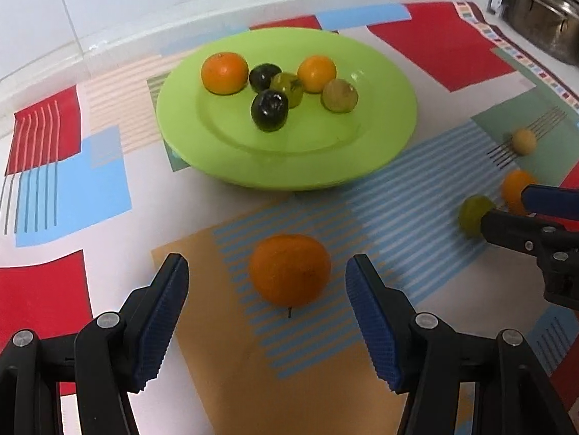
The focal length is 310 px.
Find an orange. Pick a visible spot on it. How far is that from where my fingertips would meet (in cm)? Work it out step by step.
Where the fingertips would meet: at (266, 261), depth ≈ 13.1 cm
Orange: at (289, 267), depth ≈ 14.1 cm
Forward = object depth - fingertip depth = 14.1 - 13.1 = 1.0 cm
Right of the fingertips ≈ 1.1 cm
Down from the fingertips ≈ 0.6 cm
Distance = √(forward² + right² + down²) = √(1.0² + 1.1² + 0.6²) = 1.6 cm
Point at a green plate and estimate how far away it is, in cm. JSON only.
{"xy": [320, 147], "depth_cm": 22.4}
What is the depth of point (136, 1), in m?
0.271
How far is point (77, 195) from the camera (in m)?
0.214
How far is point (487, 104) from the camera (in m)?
0.263
